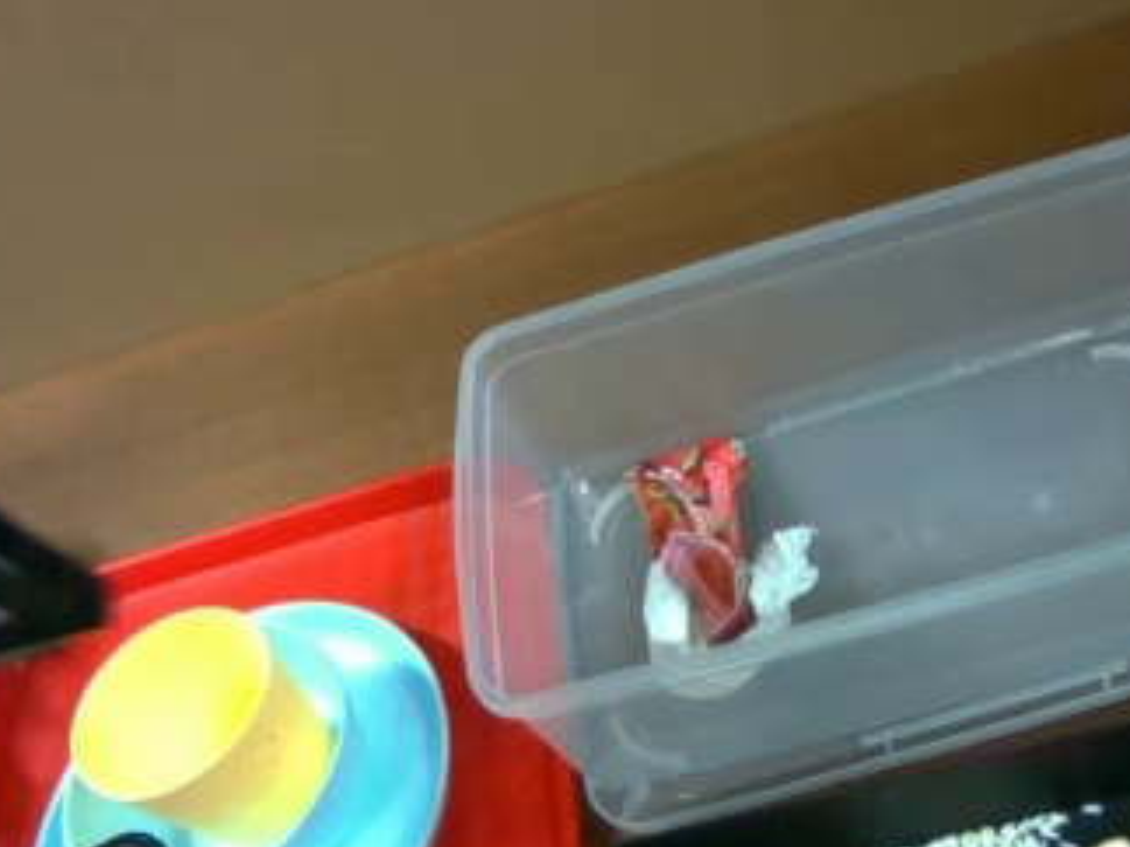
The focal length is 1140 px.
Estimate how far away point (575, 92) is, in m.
0.642
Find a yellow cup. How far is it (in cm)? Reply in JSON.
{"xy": [201, 736], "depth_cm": 40.4}
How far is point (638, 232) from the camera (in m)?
0.657
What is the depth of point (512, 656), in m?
0.394
